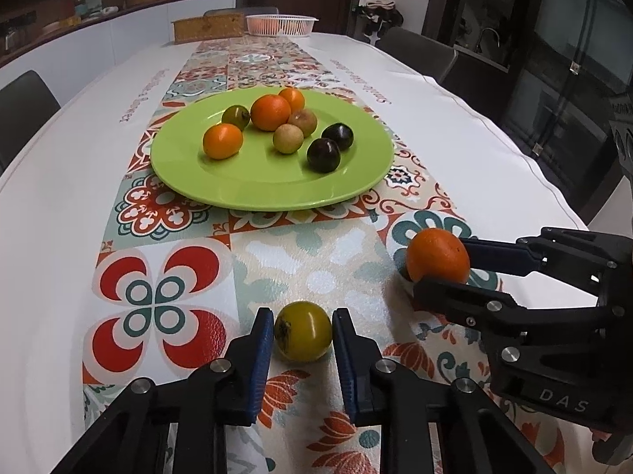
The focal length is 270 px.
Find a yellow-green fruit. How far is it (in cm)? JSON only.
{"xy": [304, 337], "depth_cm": 10.8}
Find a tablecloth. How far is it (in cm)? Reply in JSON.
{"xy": [314, 256], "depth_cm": 16.5}
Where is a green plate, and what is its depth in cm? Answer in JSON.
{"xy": [262, 186], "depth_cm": 18.0}
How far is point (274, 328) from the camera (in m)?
0.12
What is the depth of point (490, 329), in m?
0.08
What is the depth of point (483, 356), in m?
0.13
